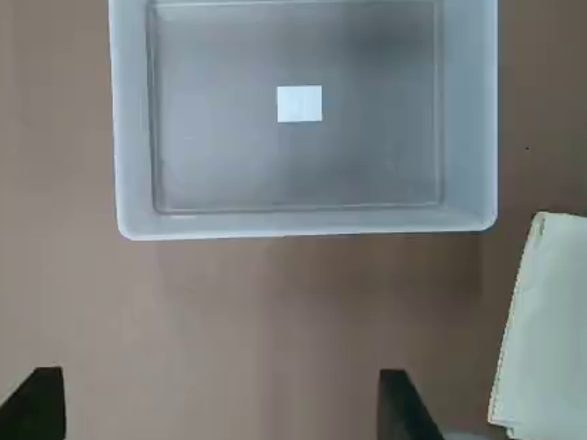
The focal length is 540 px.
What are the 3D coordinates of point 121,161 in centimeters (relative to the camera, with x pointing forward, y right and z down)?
(44.0, -14.5, -4.9)

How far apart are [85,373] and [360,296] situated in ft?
0.989

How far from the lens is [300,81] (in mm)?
544

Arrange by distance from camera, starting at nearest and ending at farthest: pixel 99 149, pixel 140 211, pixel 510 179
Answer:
1. pixel 140 211
2. pixel 99 149
3. pixel 510 179

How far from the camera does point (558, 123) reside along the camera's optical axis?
56.6 centimetres

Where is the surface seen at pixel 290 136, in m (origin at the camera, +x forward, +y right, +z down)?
(0.549, -0.004, -0.086)

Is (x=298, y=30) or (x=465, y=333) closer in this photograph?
(x=298, y=30)

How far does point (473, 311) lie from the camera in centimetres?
57.8

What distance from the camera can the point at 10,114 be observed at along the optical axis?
52.2cm

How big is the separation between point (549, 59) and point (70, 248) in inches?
20.85

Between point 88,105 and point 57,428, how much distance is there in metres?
0.453

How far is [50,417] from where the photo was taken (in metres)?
0.130

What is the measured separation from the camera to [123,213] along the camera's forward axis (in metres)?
0.446

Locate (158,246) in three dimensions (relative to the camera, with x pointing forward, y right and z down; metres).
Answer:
(0.547, -0.140, 0.028)

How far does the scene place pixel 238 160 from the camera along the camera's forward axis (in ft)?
1.796

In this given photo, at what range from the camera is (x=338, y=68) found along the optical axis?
21.50 inches

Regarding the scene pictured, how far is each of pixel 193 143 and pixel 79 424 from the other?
323 millimetres

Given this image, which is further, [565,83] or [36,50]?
[565,83]

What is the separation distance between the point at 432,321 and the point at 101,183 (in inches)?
14.74

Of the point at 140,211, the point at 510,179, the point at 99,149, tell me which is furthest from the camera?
the point at 510,179

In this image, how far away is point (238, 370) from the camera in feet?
1.854

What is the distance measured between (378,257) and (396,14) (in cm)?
25.0
